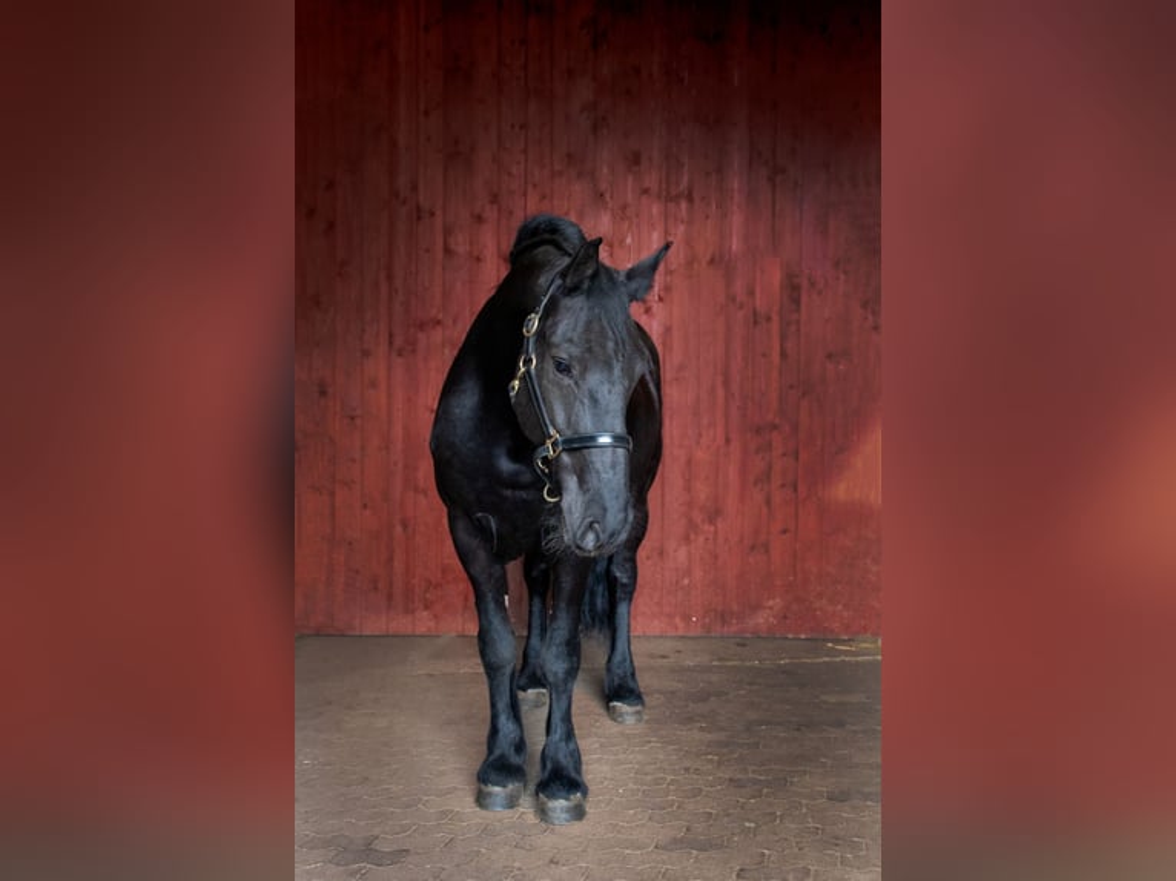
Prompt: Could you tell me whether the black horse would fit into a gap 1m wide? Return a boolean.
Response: True

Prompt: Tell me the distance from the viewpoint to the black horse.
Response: The scene depth at the black horse is 3.60m.

